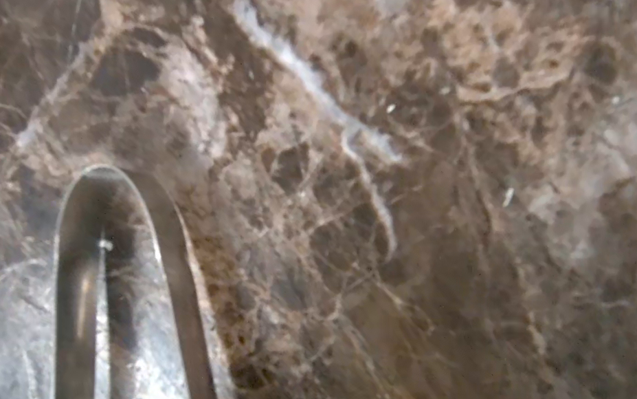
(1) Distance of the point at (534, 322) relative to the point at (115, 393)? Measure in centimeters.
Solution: 9.7 cm
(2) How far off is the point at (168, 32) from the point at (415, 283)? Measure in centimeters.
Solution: 7.4 cm
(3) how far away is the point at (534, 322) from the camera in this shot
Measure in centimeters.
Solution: 9.9 cm
